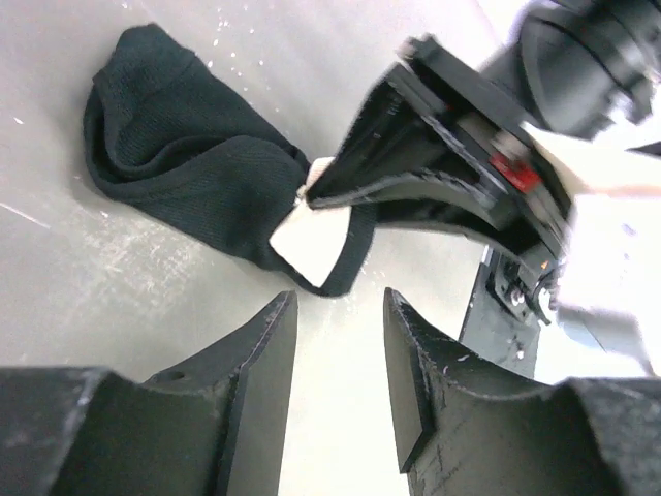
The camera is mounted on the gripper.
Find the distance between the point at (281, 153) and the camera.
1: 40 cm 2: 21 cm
2: 21 cm
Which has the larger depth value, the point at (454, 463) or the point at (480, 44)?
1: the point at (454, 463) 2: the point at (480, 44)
2: the point at (480, 44)
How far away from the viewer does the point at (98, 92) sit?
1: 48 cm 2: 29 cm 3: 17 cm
3: 17 cm
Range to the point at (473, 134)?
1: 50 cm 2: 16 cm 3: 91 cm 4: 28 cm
2: 16 cm
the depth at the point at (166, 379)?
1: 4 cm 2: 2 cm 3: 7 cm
3: 7 cm
